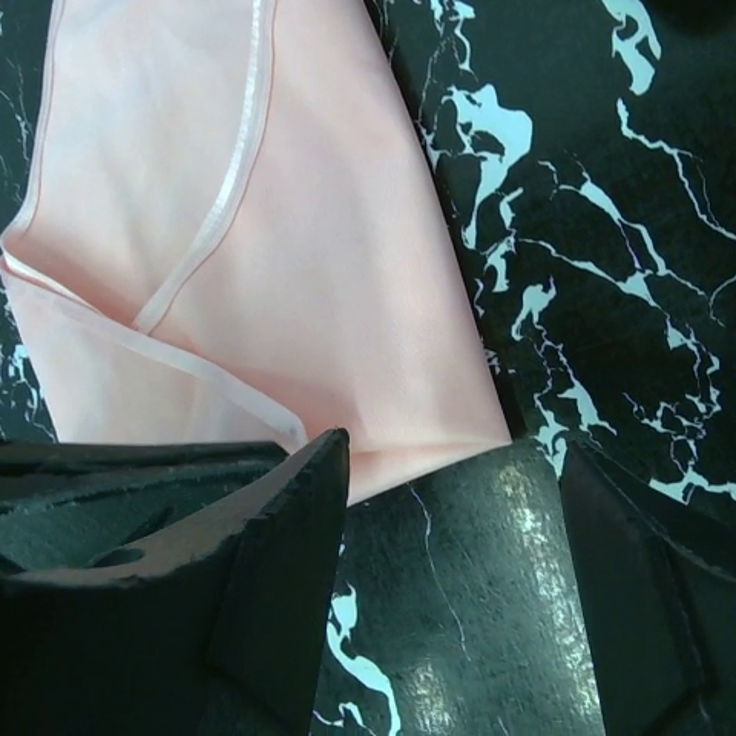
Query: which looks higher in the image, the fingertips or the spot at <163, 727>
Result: the fingertips
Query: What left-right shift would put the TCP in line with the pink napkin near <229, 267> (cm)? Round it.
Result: left: 10 centimeters
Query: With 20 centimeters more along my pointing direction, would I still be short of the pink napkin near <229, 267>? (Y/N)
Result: N
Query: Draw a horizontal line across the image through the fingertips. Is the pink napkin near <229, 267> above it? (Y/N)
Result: Y
